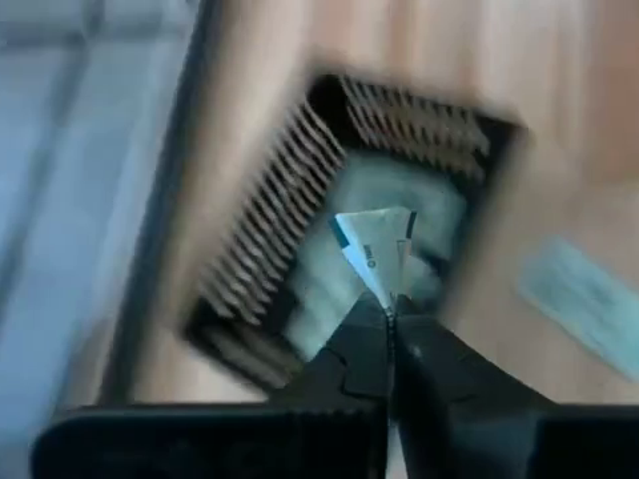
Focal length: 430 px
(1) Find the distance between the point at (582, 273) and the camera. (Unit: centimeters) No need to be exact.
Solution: roughly 19 centimetres
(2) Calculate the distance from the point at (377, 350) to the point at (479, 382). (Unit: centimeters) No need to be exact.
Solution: roughly 2 centimetres
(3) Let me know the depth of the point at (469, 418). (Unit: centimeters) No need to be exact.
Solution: roughly 5 centimetres
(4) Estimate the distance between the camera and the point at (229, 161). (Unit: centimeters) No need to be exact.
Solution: roughly 28 centimetres
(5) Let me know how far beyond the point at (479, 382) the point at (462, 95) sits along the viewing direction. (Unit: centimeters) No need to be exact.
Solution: roughly 18 centimetres
